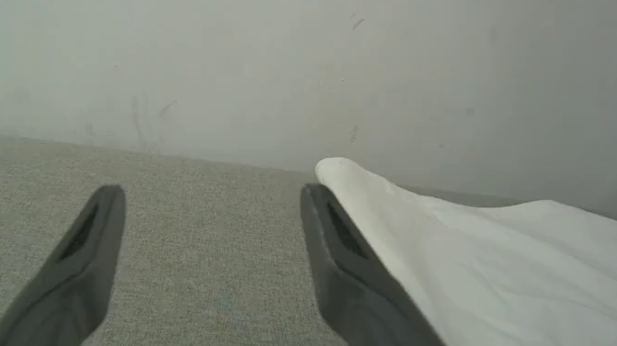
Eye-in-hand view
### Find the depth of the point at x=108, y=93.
about 19.6 in

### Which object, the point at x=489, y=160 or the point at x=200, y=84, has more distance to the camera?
the point at x=489, y=160

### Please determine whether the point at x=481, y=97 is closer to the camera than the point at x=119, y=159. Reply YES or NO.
NO

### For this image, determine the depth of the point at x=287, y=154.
about 22.3 in

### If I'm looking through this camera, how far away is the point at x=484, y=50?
about 20.6 in

